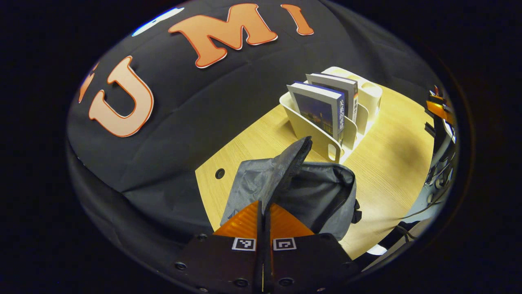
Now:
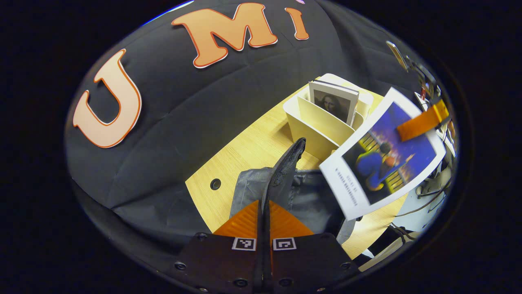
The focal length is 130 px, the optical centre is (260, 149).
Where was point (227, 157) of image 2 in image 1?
[234, 149]
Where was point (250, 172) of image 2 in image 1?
[248, 162]
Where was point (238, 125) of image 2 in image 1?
[245, 119]
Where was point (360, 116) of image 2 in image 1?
[364, 109]
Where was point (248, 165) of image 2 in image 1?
[250, 157]
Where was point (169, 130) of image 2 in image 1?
[179, 123]
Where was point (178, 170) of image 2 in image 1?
[188, 159]
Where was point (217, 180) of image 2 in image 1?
[222, 170]
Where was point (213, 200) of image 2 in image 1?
[216, 188]
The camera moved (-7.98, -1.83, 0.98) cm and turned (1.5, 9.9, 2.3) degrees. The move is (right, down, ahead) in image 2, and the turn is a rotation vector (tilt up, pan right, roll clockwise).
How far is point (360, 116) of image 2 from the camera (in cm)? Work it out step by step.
Same point in image 1: (364, 109)
Lens distortion: too large to triangulate
Depth: about 32.4 cm
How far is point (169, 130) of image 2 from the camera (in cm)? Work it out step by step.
Same point in image 1: (179, 123)
Lens distortion: too large to triangulate
Depth: about 35.5 cm
